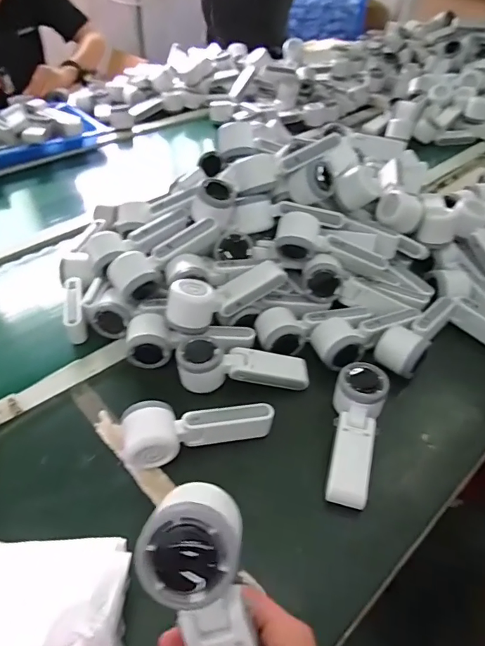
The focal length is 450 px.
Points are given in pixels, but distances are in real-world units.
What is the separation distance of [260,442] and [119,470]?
6.48 inches

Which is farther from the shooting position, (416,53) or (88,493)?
(416,53)

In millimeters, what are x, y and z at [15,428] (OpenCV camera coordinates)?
(-265, 123, 526)

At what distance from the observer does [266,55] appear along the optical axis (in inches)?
52.22

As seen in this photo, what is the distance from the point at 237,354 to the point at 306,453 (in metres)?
0.149

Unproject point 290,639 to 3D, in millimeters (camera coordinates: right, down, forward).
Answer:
(30, 196, 280)

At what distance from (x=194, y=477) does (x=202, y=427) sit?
64 millimetres

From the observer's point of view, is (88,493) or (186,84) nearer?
(88,493)

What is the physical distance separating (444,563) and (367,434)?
0.620 meters

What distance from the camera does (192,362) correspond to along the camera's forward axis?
55.4 cm

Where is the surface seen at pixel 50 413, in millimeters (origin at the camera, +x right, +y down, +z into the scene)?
(-232, 110, 546)

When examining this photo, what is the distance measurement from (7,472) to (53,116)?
94.3 centimetres

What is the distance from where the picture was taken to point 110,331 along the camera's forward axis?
63.6 cm

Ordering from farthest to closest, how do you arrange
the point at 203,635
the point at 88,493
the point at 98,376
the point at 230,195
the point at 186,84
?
1. the point at 186,84
2. the point at 230,195
3. the point at 98,376
4. the point at 88,493
5. the point at 203,635

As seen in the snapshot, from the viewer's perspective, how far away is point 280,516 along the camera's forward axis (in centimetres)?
50.1

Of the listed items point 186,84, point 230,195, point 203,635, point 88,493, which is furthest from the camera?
point 186,84

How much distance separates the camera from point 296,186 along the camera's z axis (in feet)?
2.300

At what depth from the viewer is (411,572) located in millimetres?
968

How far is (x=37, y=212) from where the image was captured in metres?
1.097

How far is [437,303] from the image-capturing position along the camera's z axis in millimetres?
667

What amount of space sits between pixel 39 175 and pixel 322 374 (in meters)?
0.870

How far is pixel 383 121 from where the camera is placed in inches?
47.84
